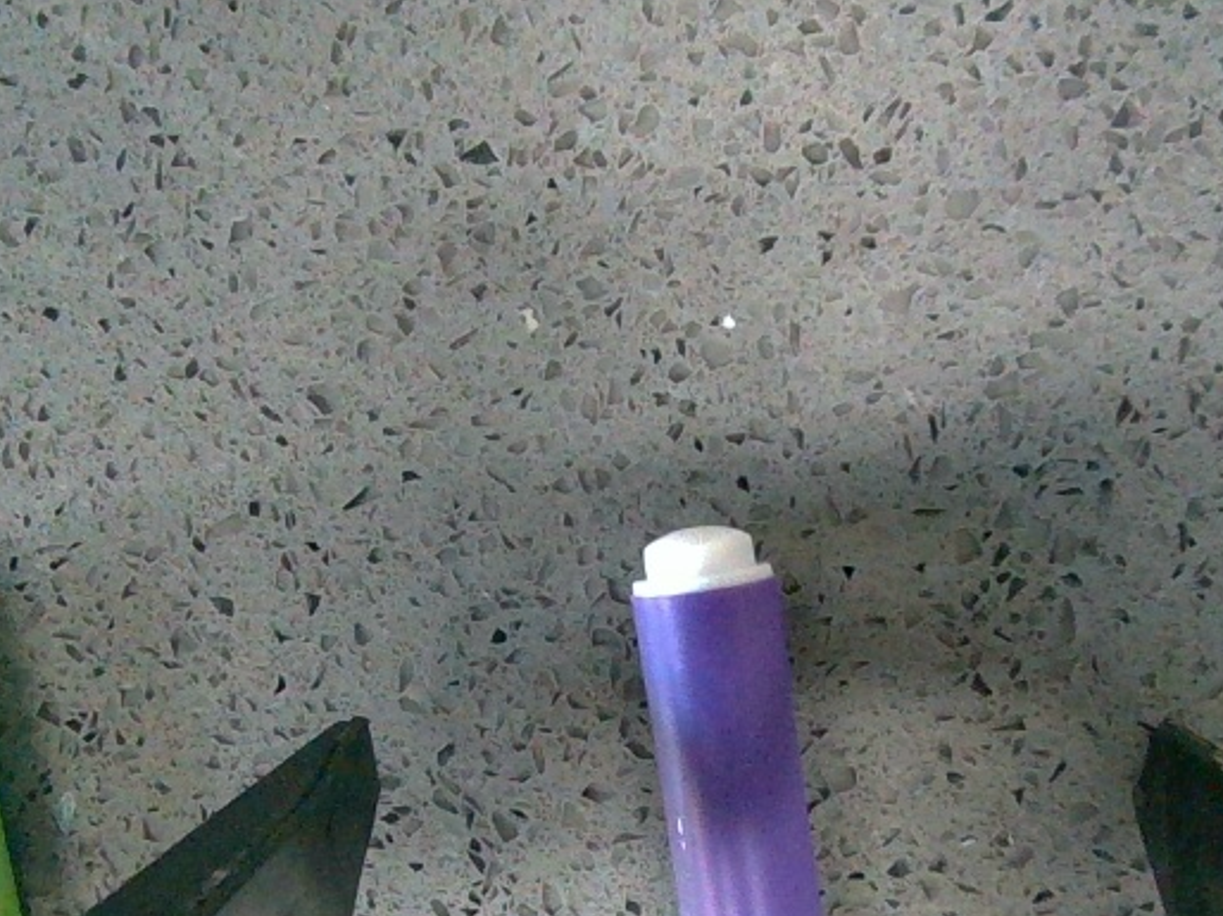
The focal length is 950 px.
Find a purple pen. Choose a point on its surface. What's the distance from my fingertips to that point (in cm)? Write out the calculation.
Where the fingertips would meet: at (742, 761), depth: about 10.2 cm
Purple pen: at (710, 605), depth: about 9.6 cm
Ahead = object depth - fingertip depth = 9.6 - 10.2 = -0.6 cm
Right of the fingertips: about -0.4 cm
Down from the fingertips: about -1.7 cm
Straight-line distance = sqrt(ahead^2 + right^2 + down^2) = sqrt((-0.6)^2 + (-0.4)^2 + (-1.7)^2) = 1.8 cm
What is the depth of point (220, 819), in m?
0.079
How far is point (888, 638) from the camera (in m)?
0.105
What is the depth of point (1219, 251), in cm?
10.0
